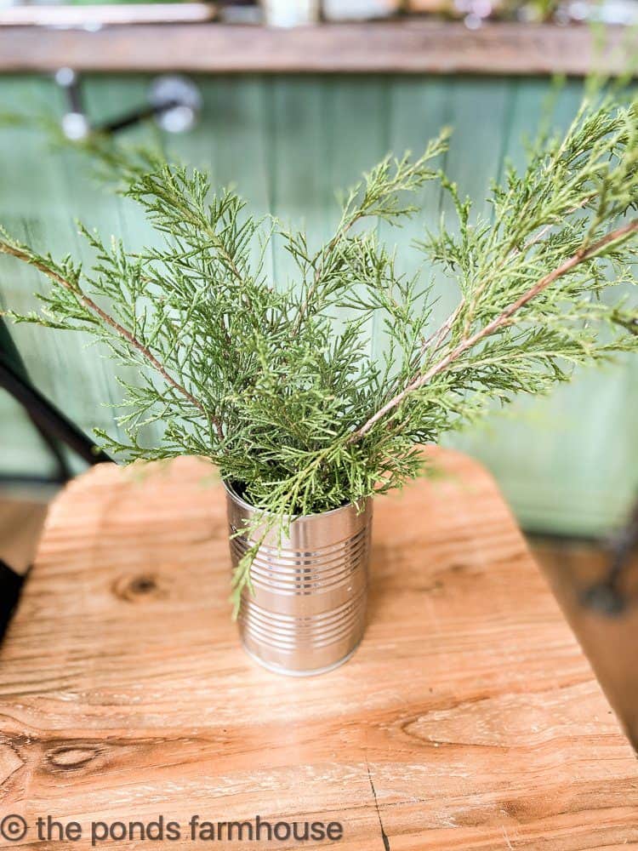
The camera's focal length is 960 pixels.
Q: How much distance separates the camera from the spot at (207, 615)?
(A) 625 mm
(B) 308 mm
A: (A) 625 mm
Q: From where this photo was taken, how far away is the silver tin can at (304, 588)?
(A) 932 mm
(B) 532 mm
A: (B) 532 mm
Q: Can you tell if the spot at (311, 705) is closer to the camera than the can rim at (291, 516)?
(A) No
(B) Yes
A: (A) No
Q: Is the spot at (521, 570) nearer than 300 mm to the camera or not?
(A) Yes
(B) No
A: (B) No
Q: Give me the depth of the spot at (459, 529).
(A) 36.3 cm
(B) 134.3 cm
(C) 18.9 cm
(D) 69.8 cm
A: (D) 69.8 cm
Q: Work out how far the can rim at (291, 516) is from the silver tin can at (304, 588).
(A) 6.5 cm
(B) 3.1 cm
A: (A) 6.5 cm
